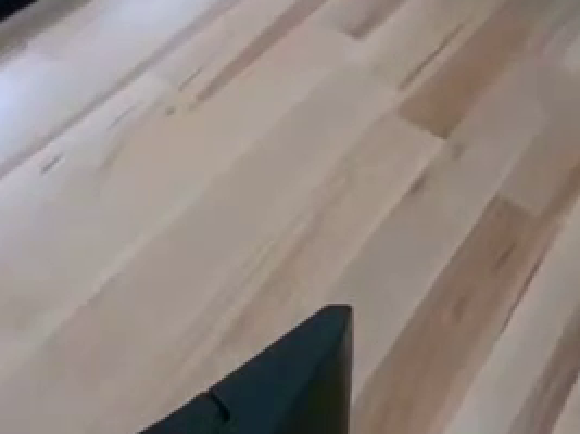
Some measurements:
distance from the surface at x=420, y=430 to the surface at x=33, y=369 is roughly 17.4 centimeters
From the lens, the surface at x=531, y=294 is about 35.4 centimeters away.
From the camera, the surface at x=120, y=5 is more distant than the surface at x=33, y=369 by 14.2 centimeters.
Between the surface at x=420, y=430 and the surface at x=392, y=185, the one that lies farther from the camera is the surface at x=392, y=185.
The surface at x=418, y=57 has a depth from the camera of 45.9 centimeters.
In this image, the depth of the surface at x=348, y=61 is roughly 45.4 centimeters.
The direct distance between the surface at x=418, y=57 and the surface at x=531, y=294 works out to 18.4 centimeters.
